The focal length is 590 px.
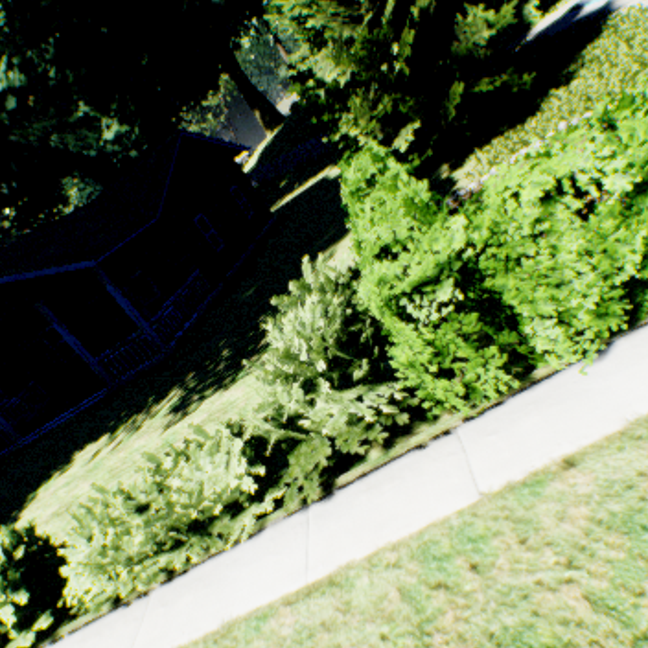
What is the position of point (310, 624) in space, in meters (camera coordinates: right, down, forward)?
(-0.12, 2.51, 4.69)

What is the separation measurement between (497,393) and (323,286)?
11.6ft

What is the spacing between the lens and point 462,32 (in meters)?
14.6

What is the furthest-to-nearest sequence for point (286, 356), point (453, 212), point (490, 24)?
1. point (490, 24)
2. point (453, 212)
3. point (286, 356)

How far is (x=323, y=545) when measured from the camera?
18.1 feet

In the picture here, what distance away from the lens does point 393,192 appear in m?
8.73

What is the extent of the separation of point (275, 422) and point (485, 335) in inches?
111

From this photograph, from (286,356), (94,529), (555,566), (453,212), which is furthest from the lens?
(453,212)

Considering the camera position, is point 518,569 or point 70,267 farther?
point 70,267

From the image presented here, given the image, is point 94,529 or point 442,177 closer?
point 94,529

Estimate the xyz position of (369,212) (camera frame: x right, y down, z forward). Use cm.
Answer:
(62, -152, 844)

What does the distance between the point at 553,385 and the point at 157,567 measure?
15.7 feet

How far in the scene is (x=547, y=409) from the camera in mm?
5302

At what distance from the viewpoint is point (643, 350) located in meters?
5.23

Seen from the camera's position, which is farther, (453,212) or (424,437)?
(453,212)

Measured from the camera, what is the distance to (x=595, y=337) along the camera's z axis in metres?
5.67

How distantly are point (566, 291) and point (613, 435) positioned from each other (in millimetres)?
1358

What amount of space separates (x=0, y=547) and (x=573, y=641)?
7.31 meters

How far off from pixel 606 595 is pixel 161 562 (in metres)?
4.97

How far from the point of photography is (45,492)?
13.6 m

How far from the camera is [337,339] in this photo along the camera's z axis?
22.2ft

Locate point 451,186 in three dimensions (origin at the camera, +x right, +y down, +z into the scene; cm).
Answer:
(307, -324, 1467)

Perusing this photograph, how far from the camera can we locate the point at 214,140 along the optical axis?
1107 inches
